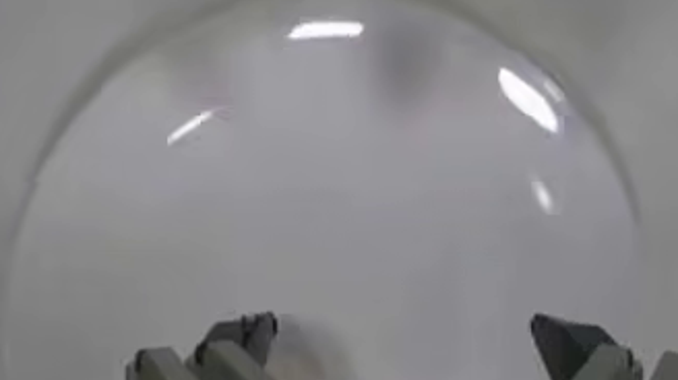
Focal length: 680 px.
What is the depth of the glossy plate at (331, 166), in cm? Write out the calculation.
True size ≈ 30.5 cm
Edges: (5, 341), (583, 122)
Size in the image = √((583 - 5)² + (341 - 122)²) = 618 px
Distance from the camera = focal length × true size / size in the image = 680 × 30.5 / 618 = 33.6 cm
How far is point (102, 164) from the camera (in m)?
0.328
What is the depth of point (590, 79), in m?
0.390
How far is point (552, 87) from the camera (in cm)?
35.8
